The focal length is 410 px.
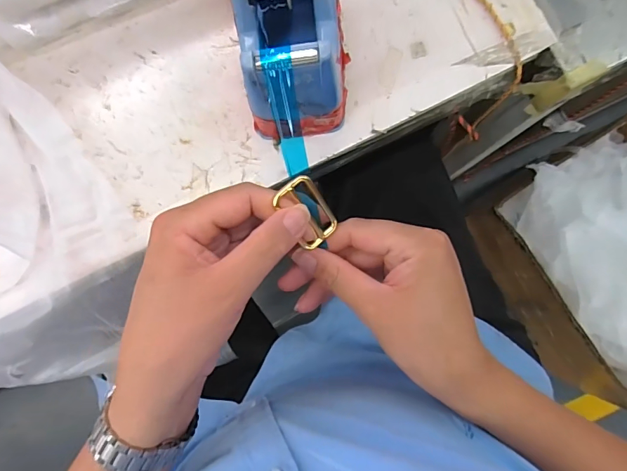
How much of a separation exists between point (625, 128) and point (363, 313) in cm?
72.5

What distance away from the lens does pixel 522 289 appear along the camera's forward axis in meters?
0.792

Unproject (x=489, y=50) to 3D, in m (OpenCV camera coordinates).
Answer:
(0.139, -0.146, 0.330)

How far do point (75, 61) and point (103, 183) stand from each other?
0.119 meters

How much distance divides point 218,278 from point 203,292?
0.011m

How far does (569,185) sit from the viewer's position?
66.8cm

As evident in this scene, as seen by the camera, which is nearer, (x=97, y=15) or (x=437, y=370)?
(x=437, y=370)

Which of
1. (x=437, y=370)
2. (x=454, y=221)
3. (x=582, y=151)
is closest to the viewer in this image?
(x=437, y=370)

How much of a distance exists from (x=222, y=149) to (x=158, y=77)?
0.085 m

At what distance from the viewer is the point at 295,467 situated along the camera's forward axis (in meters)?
0.242

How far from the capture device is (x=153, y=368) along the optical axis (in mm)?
215

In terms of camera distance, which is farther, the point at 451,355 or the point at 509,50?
the point at 509,50

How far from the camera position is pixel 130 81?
34.5 cm

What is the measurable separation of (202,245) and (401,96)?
20.3 cm

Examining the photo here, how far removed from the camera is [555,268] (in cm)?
70.1

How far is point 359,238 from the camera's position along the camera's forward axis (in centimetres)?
26.7

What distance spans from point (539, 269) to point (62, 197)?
2.292ft

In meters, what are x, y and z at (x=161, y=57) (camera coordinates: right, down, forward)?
(-0.130, -0.152, 0.348)

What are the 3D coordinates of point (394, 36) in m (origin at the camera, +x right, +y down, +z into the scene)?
(0.066, -0.163, 0.341)

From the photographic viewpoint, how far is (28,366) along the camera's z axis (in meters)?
0.351

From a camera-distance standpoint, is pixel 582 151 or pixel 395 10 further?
pixel 582 151

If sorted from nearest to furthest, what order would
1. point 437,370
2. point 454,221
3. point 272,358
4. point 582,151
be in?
point 437,370 < point 272,358 < point 454,221 < point 582,151

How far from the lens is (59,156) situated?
12.22 inches
